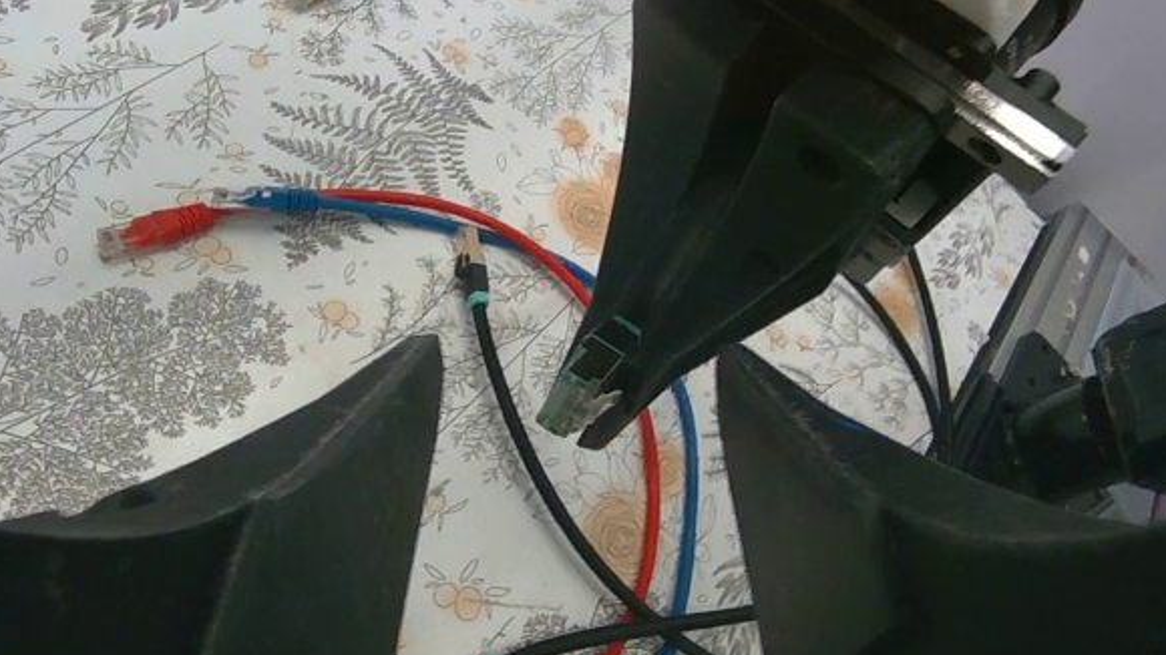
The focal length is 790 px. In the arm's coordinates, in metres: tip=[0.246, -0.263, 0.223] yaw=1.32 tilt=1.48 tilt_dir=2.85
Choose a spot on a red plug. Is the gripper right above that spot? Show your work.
Red plug: at (159, 230)
Spot straight below the gripper: (348, 572)
Gap right in the picture ≈ -0.101 m
Gap up in the picture ≈ 0.120 m
Picture right, in the arm's axes = (cos(yaw), sin(yaw)) = (cos(1.32), sin(1.32)) = (0.248, 0.969)
Picture up, in the arm's axes = (-sin(yaw), cos(yaw)) = (-0.969, 0.248)
Move = gap right × picture right + gap up × picture up = -0.101 × (0.248, 0.969) + 0.120 × (-0.969, 0.248) = (-0.141, -0.068) m
Target = tip + move = (0.246, -0.263) + (-0.141, -0.068) = (0.105, -0.331) m
Length of the move = √((-0.141)² + (-0.068)²) = 0.157 m
Lined up (within 0.02 m)? 0.157 ≥ 0.02, so no
